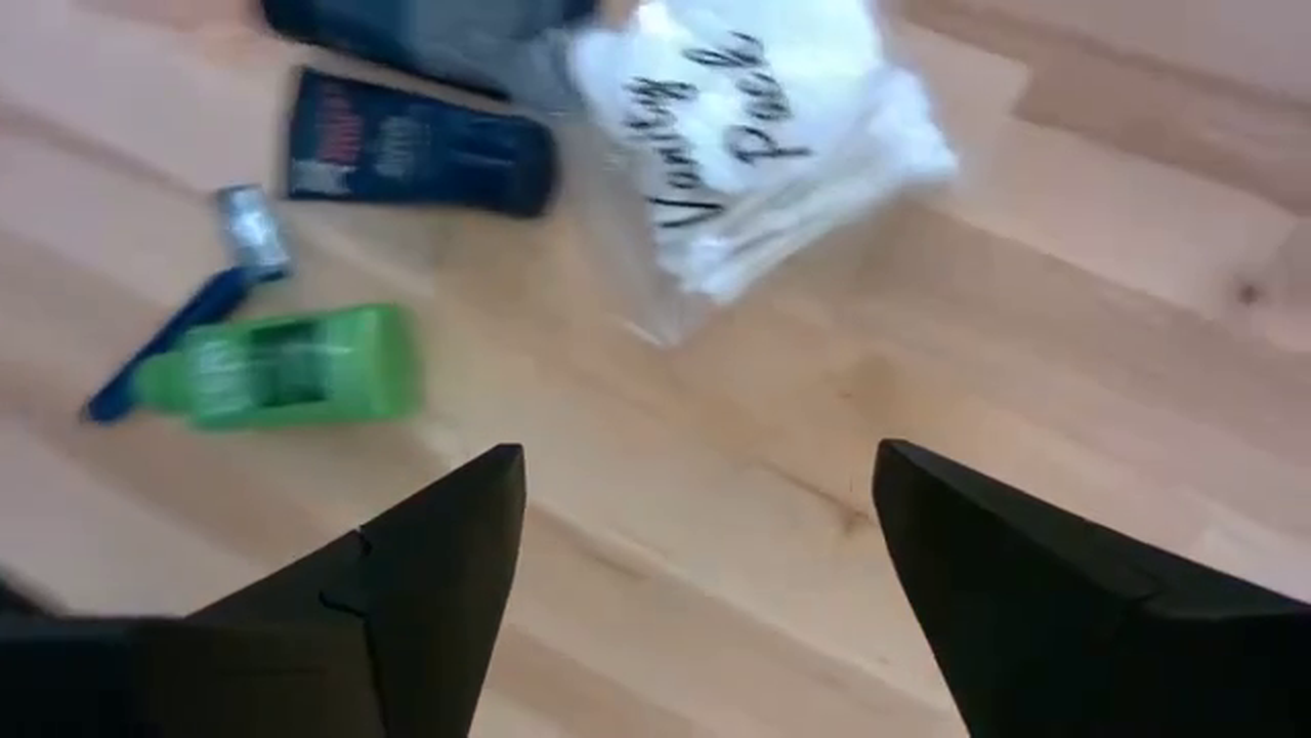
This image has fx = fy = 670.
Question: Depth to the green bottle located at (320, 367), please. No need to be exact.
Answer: 21 cm

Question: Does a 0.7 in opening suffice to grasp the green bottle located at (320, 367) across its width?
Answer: no

